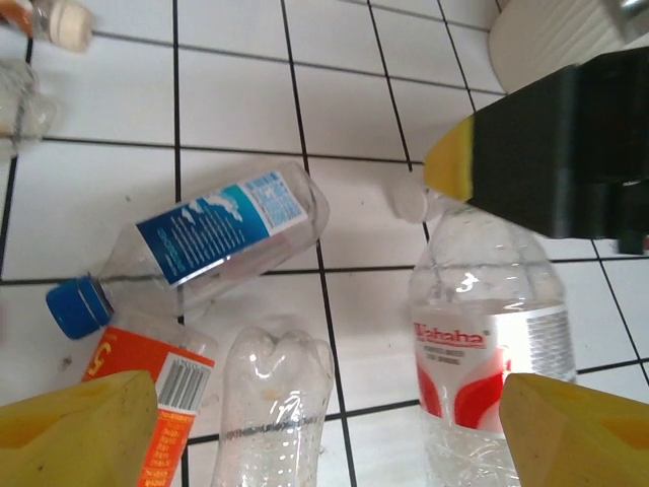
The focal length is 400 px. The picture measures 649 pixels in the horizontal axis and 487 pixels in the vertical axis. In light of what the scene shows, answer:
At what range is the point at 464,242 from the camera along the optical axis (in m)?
0.175

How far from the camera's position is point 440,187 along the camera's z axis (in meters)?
0.171

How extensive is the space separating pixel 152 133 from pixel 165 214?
10.7 cm

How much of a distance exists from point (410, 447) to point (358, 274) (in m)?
0.125

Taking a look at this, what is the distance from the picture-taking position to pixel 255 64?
0.350 meters

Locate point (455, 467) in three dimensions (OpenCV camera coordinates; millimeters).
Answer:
(57, 95, 171)

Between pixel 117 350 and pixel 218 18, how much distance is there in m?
0.305

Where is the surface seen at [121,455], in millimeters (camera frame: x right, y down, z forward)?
(-40, 42, 80)

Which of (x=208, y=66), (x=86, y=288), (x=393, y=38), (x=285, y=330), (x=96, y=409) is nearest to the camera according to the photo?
(x=96, y=409)

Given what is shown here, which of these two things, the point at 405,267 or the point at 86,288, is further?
the point at 405,267

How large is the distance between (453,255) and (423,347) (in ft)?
0.141

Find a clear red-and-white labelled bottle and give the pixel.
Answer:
(487,335)

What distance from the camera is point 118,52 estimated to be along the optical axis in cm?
31.0

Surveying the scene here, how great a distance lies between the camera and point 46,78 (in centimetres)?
28.3

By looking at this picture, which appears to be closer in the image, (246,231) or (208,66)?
(246,231)

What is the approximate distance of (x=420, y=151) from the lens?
37.6 centimetres

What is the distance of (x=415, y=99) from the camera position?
40.1 cm

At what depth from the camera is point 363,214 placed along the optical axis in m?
0.328

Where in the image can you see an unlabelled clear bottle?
(273, 407)
